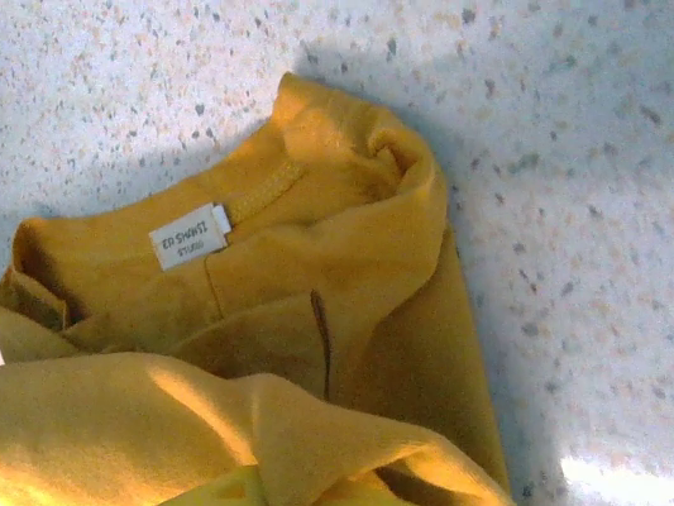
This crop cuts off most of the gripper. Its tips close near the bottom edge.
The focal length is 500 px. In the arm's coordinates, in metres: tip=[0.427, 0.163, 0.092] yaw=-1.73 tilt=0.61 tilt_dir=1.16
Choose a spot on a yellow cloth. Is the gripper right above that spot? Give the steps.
Yellow cloth: at (334, 290)
Spot straight below the gripper: (413, 362)
Offset right in the image ≈ -0.025 m
Offset up in the image ≈ 0.019 m
Image right, in the arm's axes = (cos(yaw), sin(yaw)) = (cos(-1.73), sin(-1.73)) = (-0.159, -0.987)
Image up, in the arm's axes = (-sin(yaw), cos(yaw)) = (0.987, -0.159)
Move = offset right × image right + offset up × image up = -0.025 × (-0.159, -0.987) + 0.019 × (0.987, -0.159) = (0.023, 0.022) m
New position = tip + move = (0.427, 0.163) + (0.023, 0.022) = (0.450, 0.185) m
Distance to move = √(0.023² + 0.022²) = 0.032 m
Lined up (within 0.02 m)? 0.032 ≥ 0.02, so no
